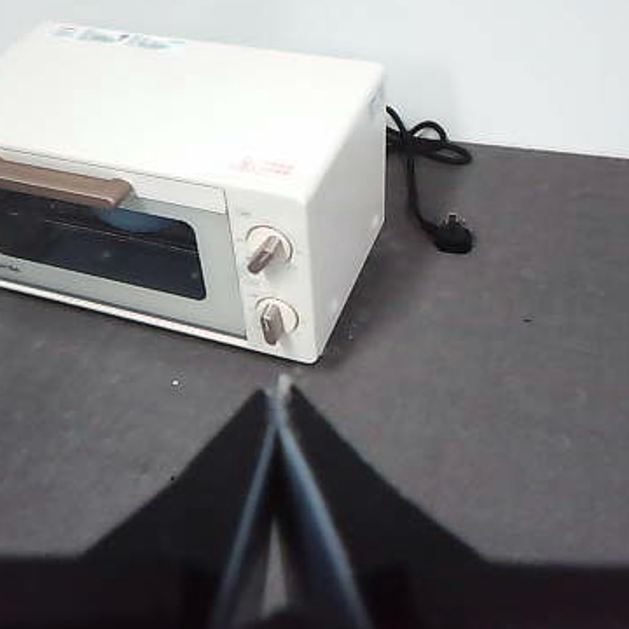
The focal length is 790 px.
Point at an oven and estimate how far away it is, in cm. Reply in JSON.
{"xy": [154, 186], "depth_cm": 59.4}
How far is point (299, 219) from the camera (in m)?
0.559
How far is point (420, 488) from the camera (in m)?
0.600
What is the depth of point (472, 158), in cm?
92.2
